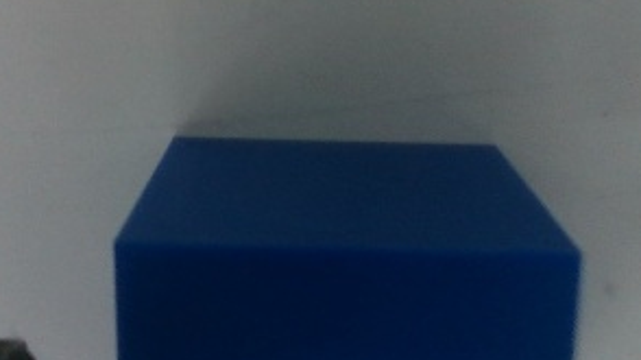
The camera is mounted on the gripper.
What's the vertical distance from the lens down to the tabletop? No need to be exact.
155 mm.

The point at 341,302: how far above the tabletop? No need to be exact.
47 mm.

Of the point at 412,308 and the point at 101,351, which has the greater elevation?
The point at 412,308.

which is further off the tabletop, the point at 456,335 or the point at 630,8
The point at 456,335.

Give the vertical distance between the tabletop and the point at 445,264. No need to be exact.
47 mm.

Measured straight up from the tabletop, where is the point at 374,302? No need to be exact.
47 mm.

